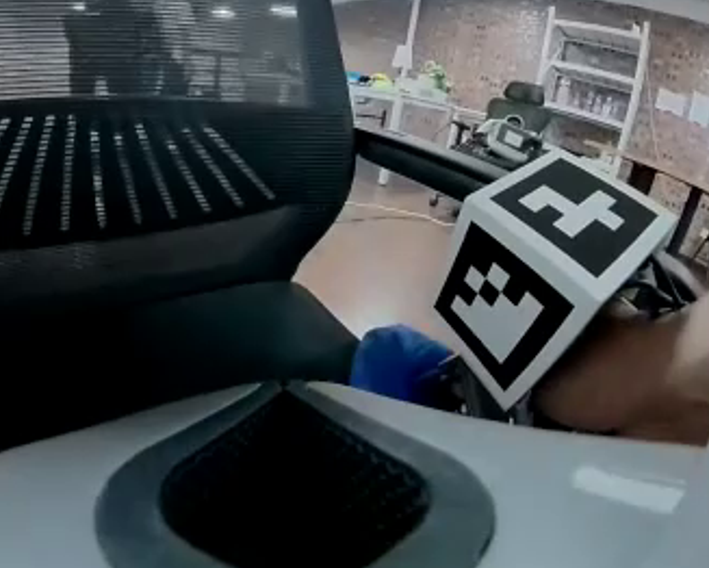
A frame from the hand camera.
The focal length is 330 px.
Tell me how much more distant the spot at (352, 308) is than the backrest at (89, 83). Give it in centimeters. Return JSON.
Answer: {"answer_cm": 101.8}
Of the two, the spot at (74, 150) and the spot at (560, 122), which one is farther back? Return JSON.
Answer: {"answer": "spot at (560, 122)"}
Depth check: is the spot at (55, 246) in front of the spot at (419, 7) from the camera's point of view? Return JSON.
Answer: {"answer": true}
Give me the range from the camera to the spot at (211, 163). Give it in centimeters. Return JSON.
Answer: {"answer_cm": 25.4}
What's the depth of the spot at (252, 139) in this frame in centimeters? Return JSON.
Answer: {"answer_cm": 26.5}
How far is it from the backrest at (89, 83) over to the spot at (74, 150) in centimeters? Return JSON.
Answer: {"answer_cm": 5.6}
